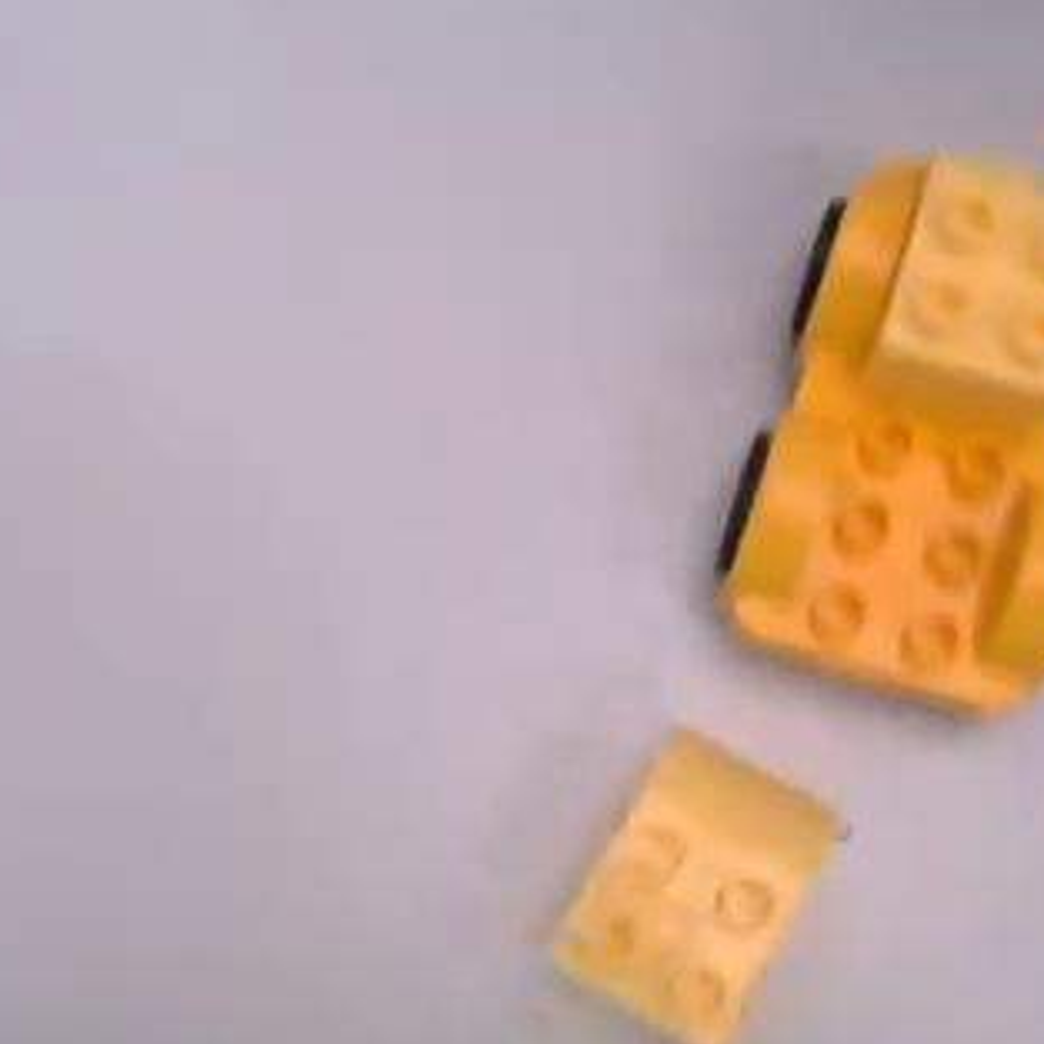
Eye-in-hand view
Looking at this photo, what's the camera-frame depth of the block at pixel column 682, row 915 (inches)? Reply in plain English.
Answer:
The block at pixel column 682, row 915 has a depth from the camera of 8.1 in.
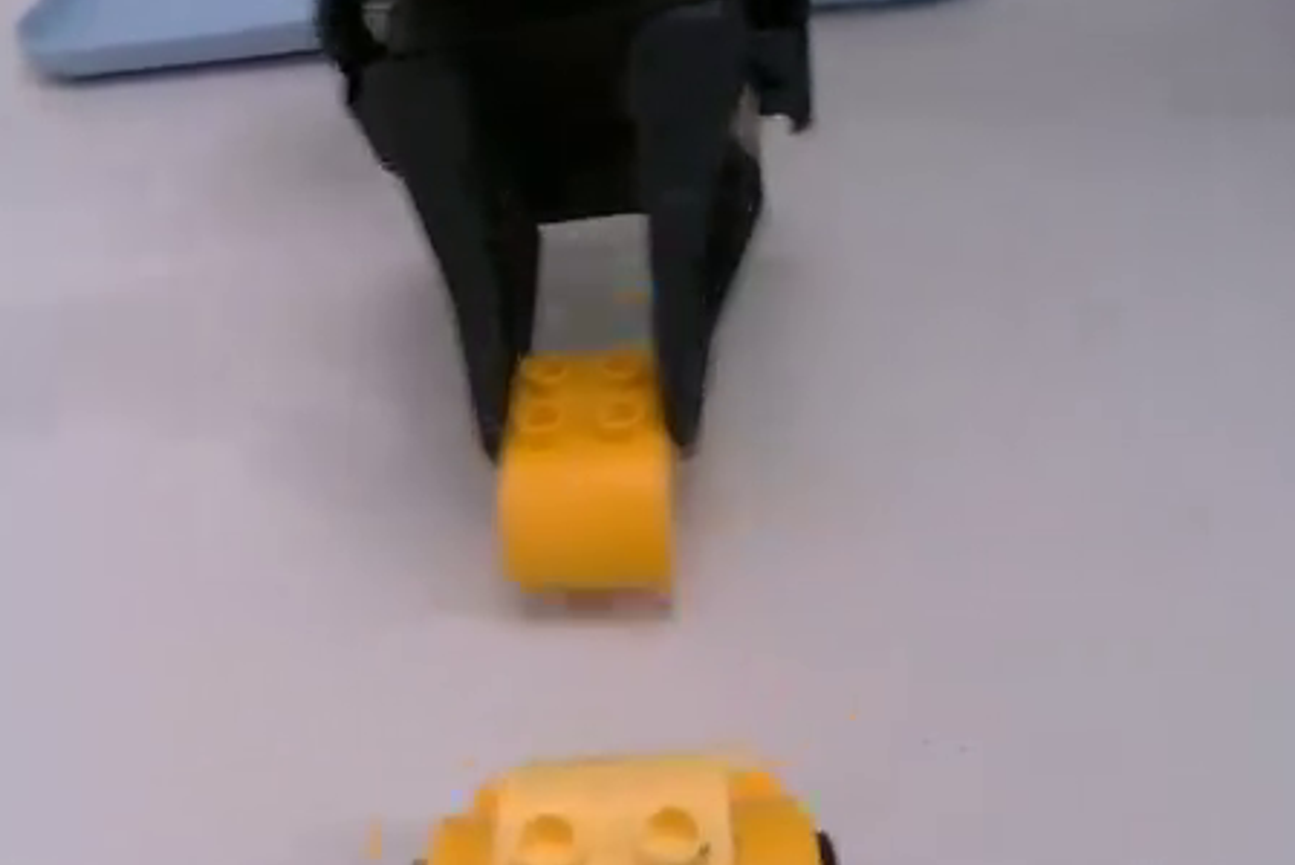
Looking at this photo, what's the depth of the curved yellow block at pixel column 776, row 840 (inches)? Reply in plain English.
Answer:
The curved yellow block at pixel column 776, row 840 has a depth from the camera of 6.0 in.
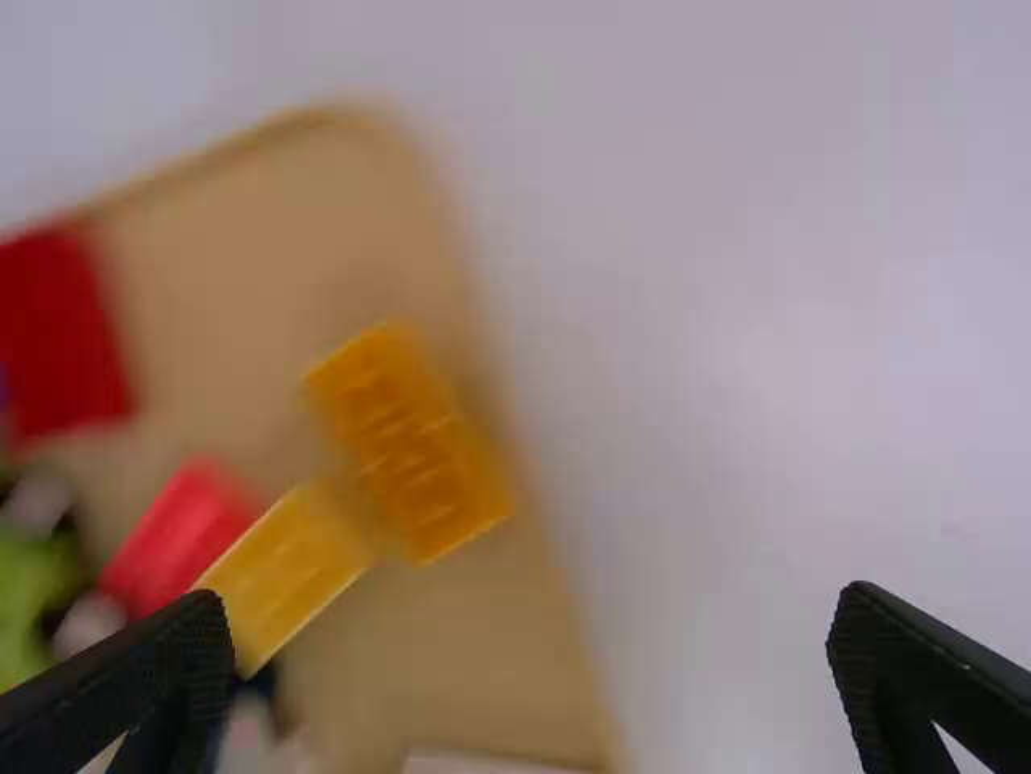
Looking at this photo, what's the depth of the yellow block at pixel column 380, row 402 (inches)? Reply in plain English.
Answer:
The yellow block at pixel column 380, row 402 has a depth from the camera of 6.9 in.
